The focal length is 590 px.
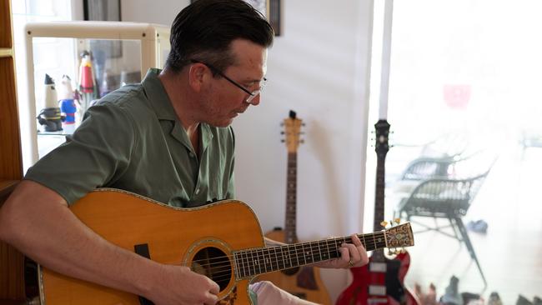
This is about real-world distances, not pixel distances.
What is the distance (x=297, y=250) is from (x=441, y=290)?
168 centimetres

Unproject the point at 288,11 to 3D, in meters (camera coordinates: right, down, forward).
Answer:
(0.08, -0.66, 2.74)

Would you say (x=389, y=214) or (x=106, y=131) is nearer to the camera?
(x=106, y=131)

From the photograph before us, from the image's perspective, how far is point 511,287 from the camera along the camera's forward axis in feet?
9.57

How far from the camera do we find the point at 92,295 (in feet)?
4.08

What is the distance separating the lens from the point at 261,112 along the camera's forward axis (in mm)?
2857

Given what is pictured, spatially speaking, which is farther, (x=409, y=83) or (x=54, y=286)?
(x=409, y=83)

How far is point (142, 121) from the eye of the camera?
4.56ft

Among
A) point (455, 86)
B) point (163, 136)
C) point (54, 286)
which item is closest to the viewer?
point (54, 286)

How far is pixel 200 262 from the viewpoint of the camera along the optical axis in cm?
141

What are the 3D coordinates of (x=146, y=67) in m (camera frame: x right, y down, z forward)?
(-0.42, -0.29, 1.98)

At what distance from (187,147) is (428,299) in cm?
193

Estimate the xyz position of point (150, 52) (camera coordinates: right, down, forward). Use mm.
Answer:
(-405, -335, 1971)

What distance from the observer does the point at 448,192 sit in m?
2.88

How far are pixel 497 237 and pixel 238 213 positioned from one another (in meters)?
1.86

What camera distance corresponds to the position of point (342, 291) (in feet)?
9.21

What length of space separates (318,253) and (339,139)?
4.25 feet

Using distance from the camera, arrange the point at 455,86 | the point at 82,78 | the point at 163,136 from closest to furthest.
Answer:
1. the point at 163,136
2. the point at 82,78
3. the point at 455,86

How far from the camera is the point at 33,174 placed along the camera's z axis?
119 centimetres

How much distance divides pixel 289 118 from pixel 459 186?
90cm

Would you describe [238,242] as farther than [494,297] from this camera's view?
No

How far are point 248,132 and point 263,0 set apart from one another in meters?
0.63

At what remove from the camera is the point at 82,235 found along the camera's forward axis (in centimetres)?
122
